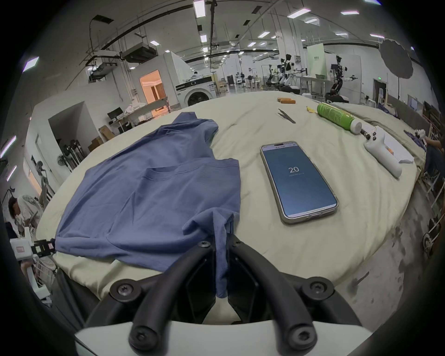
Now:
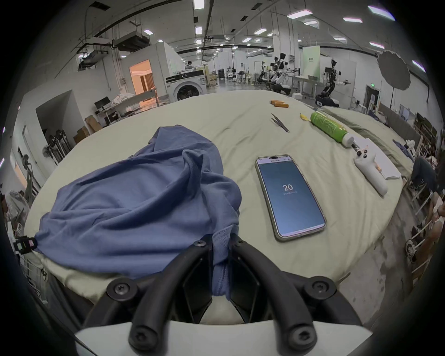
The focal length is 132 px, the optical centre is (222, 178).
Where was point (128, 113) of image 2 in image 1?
[141, 122]
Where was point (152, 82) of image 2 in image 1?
[163, 92]
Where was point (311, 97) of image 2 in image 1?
[320, 96]
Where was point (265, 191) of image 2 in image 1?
[270, 174]
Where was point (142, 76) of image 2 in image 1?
[153, 87]
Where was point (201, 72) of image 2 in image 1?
[210, 79]
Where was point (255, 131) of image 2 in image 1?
[260, 124]
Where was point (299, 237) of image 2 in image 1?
[309, 219]
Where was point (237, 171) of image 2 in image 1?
[241, 160]
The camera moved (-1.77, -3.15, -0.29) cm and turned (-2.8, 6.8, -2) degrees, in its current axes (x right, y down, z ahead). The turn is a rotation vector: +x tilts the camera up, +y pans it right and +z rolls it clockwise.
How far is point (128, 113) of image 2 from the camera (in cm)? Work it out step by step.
Match in image 1: (141, 122)
Lens distortion: too large to triangulate
Depth by eye ≈ 471.0 cm
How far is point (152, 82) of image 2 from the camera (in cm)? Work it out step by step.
Match in image 1: (163, 92)
Lens distortion: too large to triangulate
Depth by eye ≈ 492.1 cm
